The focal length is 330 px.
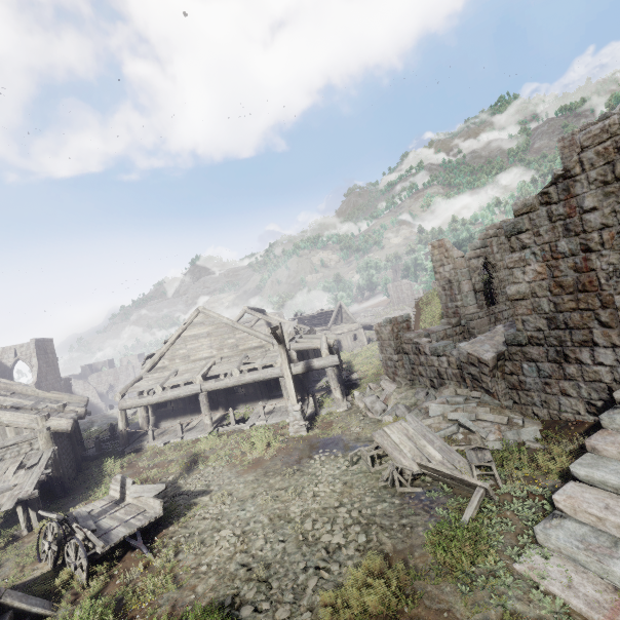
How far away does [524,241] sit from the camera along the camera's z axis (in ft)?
30.6

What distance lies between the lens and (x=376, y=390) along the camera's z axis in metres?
16.2

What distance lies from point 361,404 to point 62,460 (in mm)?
12848

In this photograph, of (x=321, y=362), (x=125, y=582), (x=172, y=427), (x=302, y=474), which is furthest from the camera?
(x=172, y=427)

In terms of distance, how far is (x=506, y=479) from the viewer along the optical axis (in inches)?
311

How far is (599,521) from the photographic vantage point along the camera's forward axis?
18.2 ft

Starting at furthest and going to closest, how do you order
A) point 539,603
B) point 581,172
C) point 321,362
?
point 321,362 > point 581,172 > point 539,603

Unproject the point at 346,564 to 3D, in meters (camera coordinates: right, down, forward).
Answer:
(0.72, 5.01, 6.44)

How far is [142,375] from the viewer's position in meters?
19.2

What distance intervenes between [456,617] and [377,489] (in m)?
3.79

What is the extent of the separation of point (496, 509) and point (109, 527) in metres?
9.45

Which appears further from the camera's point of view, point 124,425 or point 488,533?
point 124,425

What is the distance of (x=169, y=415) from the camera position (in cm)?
1891

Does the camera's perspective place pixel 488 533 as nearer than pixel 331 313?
Yes

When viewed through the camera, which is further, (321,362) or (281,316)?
(281,316)

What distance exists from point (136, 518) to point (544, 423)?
1177 cm

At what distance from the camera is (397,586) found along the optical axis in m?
5.66

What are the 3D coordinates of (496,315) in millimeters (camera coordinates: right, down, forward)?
(10591, 345, 18551)

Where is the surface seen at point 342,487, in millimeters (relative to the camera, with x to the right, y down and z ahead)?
(912, 4982, 9188)

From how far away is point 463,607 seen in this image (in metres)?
5.08

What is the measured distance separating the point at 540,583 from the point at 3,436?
17416 mm

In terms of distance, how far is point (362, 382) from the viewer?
63.4 ft

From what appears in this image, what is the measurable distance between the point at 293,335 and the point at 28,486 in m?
14.2
